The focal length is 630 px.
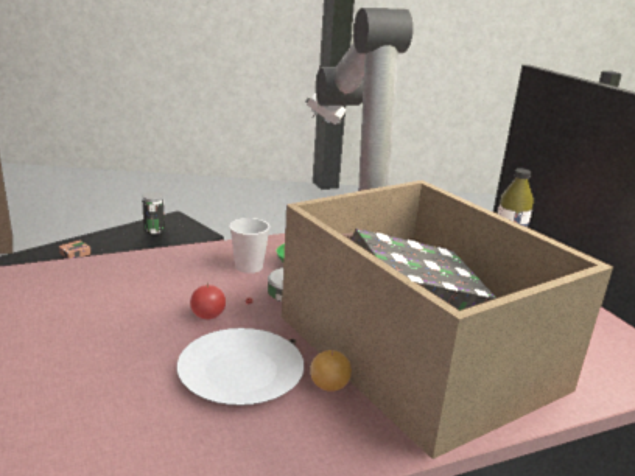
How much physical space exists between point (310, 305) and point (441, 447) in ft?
1.03

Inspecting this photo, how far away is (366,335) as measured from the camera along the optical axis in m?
0.91

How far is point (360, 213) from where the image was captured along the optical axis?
1126 millimetres

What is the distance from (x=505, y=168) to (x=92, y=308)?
1.09 m

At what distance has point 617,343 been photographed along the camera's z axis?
1130mm

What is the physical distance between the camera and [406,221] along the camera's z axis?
1201 mm

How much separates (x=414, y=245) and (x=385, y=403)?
0.29m

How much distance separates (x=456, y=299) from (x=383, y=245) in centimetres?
14.3

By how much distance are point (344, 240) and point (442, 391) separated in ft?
0.85

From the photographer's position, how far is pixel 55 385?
919mm

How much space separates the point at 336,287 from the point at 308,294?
9.0cm

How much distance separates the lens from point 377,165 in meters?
1.18

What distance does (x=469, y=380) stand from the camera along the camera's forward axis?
808mm

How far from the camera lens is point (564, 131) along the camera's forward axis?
4.798 ft

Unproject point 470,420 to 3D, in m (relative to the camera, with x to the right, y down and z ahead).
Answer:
(0.207, 0.248, 0.850)

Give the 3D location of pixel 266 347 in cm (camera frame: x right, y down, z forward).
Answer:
(-8.3, 18.1, 102.8)

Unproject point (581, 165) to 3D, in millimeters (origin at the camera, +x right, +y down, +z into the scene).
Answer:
(590, -161, 1428)

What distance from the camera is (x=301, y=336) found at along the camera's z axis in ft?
3.54
